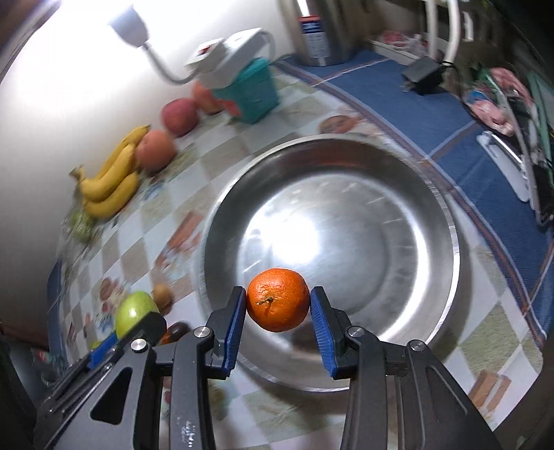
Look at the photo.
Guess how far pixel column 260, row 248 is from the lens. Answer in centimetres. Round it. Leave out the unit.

22

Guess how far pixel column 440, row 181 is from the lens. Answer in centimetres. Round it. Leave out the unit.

18

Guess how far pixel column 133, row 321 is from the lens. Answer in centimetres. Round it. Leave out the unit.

12

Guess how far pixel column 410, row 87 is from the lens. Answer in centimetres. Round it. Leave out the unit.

22

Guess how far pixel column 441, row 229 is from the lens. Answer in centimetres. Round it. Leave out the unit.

14

